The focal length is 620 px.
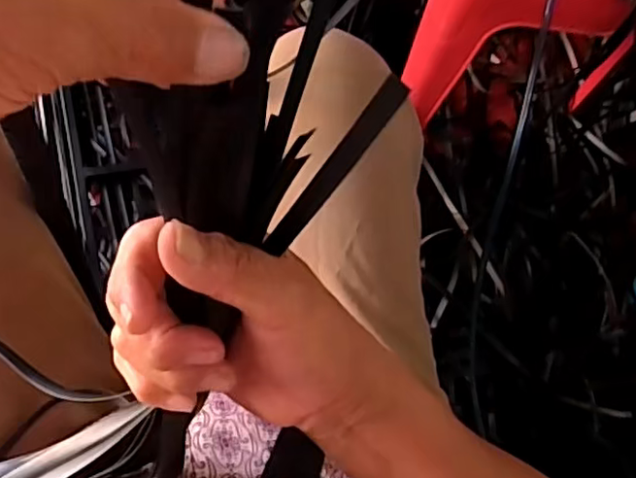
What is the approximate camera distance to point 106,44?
0.145 metres

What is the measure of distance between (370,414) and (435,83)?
71.2cm

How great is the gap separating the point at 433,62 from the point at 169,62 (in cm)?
77.3

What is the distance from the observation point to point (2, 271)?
0.384 m

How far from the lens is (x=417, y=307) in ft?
1.550

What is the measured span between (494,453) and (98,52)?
0.865ft

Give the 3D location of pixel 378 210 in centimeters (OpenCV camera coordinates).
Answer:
(4.4, -2.1, 46.2)

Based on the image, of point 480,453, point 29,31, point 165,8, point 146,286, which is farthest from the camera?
point 480,453

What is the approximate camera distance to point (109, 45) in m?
0.146

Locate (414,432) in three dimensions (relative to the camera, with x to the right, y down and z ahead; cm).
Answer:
(4.4, 8.9, 28.4)

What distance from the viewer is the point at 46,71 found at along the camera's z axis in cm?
13.9

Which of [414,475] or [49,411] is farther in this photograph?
[49,411]

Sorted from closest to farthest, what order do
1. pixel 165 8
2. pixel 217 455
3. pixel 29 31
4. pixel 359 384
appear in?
pixel 29 31 < pixel 165 8 < pixel 359 384 < pixel 217 455

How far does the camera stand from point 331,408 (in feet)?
0.886

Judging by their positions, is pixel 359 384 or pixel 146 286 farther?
pixel 359 384

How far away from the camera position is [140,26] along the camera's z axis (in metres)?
0.150

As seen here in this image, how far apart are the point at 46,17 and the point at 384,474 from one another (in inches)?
9.54

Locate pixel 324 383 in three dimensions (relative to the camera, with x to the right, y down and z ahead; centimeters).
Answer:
(0.2, 6.0, 25.4)

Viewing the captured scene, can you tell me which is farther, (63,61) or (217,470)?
(217,470)

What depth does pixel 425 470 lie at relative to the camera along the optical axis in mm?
285

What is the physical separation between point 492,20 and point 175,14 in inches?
28.65

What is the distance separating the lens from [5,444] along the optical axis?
0.381 meters
